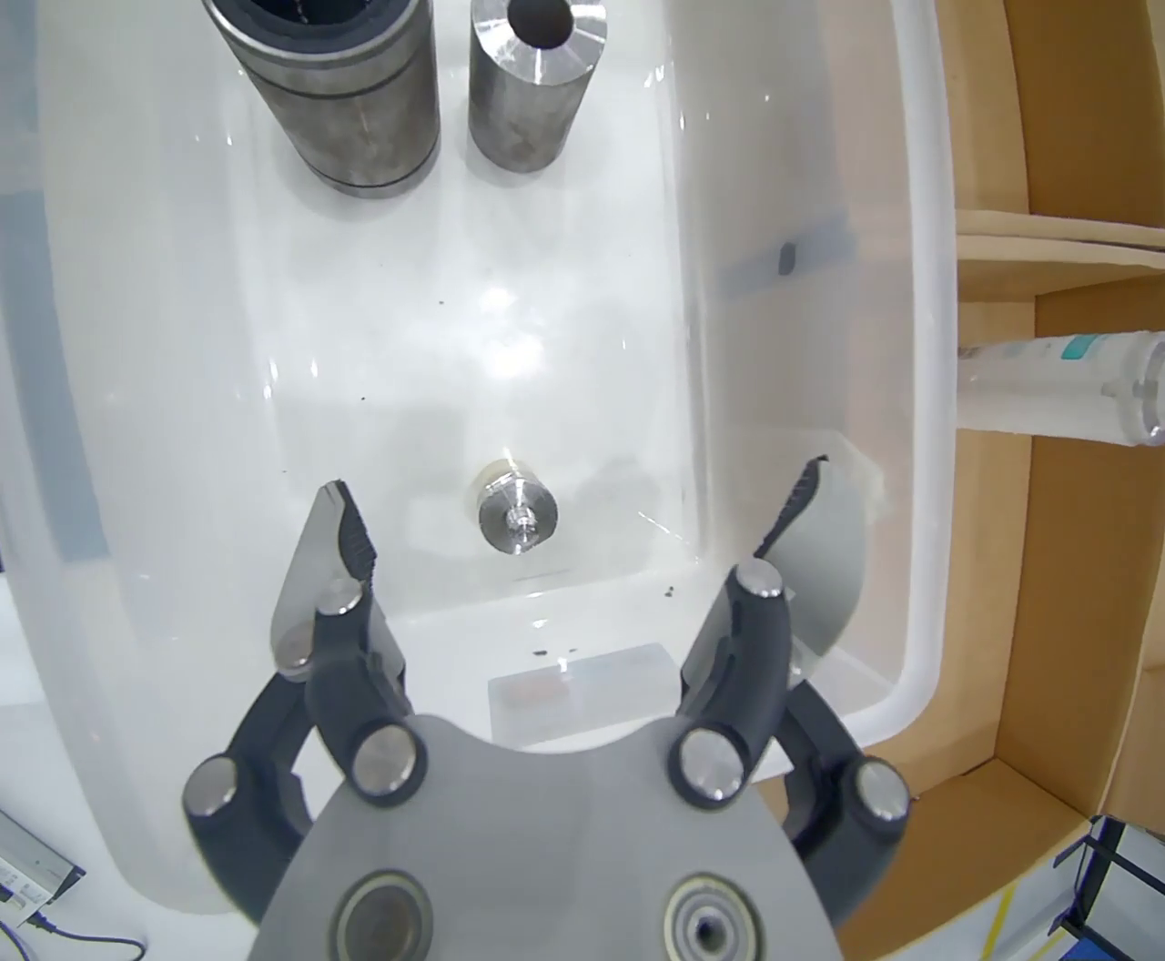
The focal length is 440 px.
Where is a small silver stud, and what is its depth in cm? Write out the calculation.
Pixel: (514, 518)
Opposite edges: (480, 527), (543, 485)
Span in the image = √((543 − 480)² + (527 − 485)²) = 76 px
Physical span ≈ 2.4 cm
Distance = focal length × physical span ÷ span in the image = 440 × 2.4 ÷ 76 = 13.9 cm
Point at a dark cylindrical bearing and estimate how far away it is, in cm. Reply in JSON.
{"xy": [342, 90], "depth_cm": 9.8}
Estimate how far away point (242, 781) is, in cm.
6.6
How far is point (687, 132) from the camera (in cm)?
17.0
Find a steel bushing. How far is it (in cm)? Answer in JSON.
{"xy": [534, 82], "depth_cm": 11.5}
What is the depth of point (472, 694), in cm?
18.9
